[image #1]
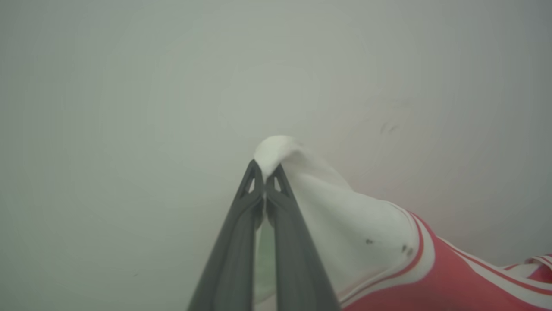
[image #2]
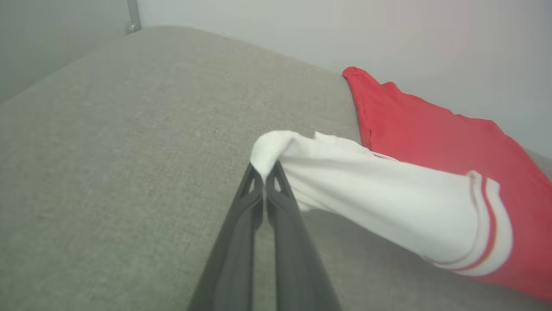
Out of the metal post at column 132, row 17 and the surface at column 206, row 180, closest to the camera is the surface at column 206, row 180.
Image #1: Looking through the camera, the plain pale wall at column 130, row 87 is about nine inches away.
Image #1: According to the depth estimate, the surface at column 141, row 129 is ten inches from the camera.
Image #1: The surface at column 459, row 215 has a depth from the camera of eleven inches.
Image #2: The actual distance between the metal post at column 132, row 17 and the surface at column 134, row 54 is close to sixteen inches.
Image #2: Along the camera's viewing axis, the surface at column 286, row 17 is nineteen inches out.
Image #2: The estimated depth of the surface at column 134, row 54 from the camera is eleven inches.
